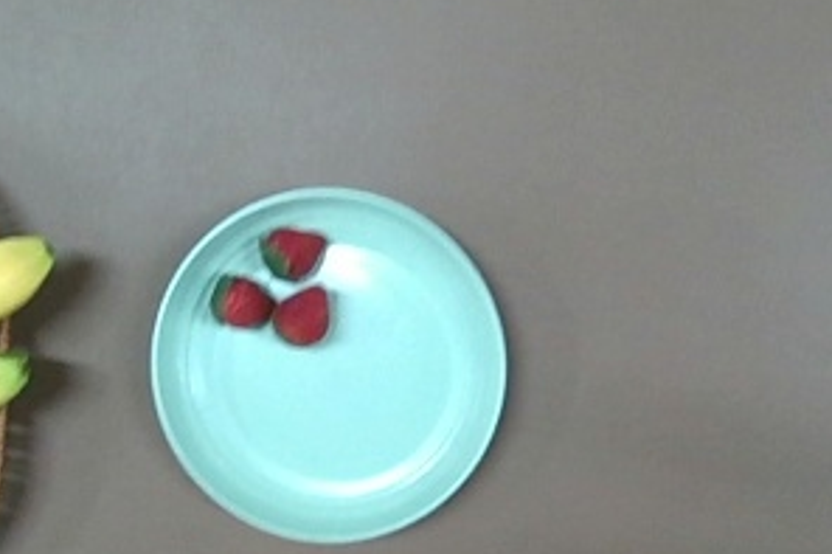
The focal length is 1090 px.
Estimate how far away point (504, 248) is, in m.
0.62
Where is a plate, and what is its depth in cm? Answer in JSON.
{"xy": [380, 437], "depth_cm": 63.4}
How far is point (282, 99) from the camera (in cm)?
61.1
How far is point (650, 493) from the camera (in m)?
0.65
